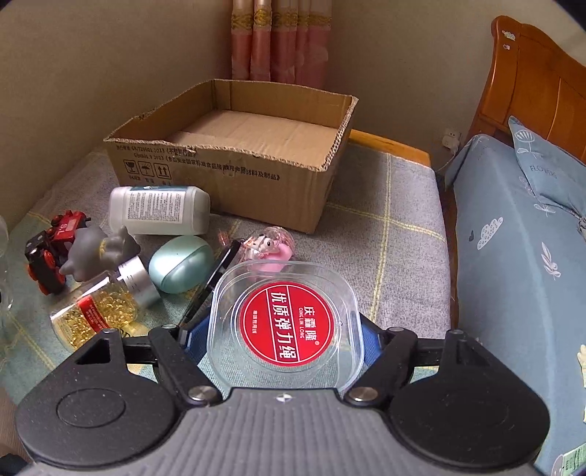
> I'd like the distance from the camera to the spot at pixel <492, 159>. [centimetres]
70.6 cm.
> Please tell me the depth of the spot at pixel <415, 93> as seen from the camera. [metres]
1.031 m.
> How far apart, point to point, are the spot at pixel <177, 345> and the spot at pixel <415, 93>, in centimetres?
139.7 cm.
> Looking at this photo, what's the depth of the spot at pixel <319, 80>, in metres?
0.915 m.
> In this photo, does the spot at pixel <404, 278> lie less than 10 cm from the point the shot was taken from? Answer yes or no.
No.
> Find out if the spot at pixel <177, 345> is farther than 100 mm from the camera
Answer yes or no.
No.
